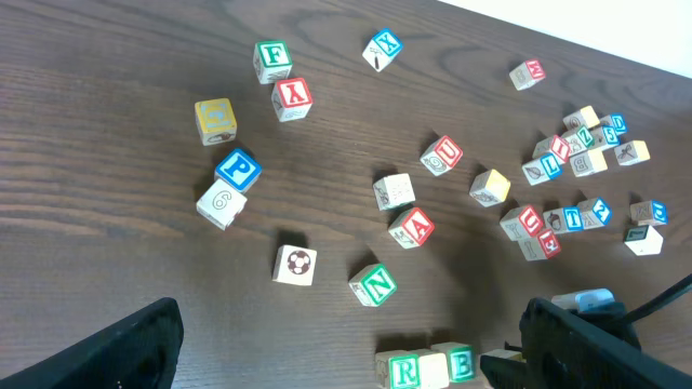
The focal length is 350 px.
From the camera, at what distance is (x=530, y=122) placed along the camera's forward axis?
1.668 ft

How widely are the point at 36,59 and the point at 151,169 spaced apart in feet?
0.438

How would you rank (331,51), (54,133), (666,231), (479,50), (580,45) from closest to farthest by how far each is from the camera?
(54,133) < (331,51) < (479,50) < (666,231) < (580,45)

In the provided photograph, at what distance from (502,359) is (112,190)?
36.9 cm

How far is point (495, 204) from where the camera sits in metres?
0.443

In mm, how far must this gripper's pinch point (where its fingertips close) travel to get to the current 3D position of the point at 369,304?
250

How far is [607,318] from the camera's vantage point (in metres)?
0.239

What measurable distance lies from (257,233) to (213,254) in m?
0.042

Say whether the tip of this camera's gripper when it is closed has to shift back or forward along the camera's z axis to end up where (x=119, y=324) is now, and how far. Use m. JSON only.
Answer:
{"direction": "back", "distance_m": 0.017}

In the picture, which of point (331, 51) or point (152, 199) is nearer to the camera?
point (152, 199)

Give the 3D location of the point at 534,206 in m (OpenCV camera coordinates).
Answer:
(0.248, 0.016, 0.466)

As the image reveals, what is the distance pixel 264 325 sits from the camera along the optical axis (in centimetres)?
31.0

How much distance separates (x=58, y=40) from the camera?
31.0cm

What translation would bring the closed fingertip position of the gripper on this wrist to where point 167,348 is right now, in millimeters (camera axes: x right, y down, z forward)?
(-47, 6, -4)

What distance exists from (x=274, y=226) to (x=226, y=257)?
0.051 meters

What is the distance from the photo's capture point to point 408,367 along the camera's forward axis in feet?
1.037

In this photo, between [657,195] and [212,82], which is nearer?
[212,82]

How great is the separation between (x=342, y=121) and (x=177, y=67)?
17.4 cm

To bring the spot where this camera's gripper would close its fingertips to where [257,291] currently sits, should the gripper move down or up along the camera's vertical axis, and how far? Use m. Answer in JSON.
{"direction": "down", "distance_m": 0.053}

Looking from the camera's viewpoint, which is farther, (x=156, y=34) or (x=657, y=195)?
(x=657, y=195)

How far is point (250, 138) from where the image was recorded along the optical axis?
35.0cm

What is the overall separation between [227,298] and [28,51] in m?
0.273

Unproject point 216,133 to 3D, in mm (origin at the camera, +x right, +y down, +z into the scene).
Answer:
(-117, -55, 312)

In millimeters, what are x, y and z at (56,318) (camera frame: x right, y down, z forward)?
(-218, 92, 259)

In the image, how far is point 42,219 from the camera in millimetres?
272

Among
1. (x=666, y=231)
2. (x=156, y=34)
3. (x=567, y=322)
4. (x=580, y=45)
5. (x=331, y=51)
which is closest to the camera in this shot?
(x=567, y=322)

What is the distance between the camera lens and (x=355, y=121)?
0.400 meters
